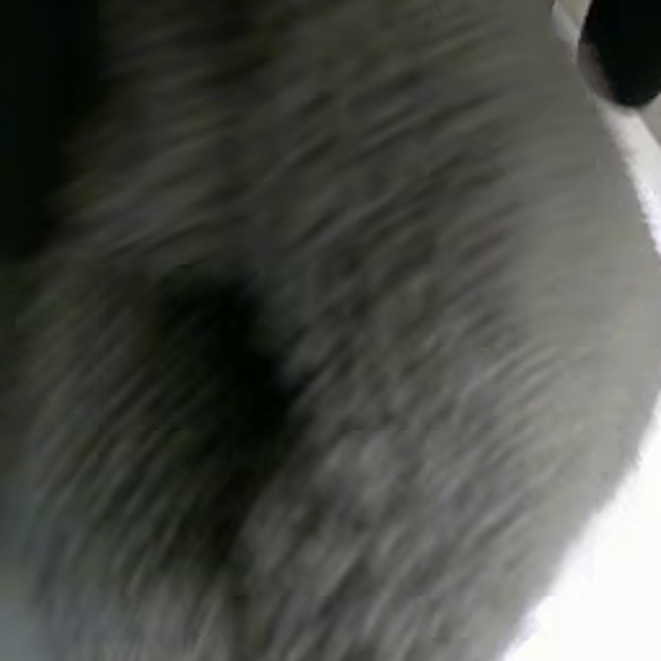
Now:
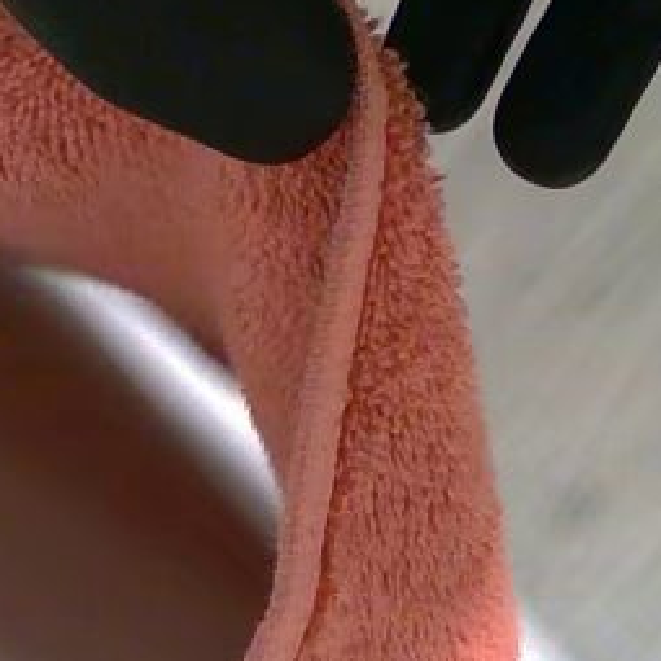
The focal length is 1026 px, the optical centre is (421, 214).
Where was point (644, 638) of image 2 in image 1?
out of view
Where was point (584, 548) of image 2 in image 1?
out of view
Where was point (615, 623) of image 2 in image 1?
out of view
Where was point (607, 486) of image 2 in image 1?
out of view
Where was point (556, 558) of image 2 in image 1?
out of view
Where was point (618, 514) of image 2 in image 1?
out of view
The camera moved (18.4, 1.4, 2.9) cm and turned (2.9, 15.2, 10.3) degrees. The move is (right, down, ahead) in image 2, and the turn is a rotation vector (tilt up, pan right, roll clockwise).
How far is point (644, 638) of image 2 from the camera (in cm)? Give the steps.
In image 1: out of view, so can't triangulate
Estimated depth ≈ 56.9 cm
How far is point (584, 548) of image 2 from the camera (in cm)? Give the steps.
In image 1: out of view, so can't triangulate
Estimated depth ≈ 58.7 cm
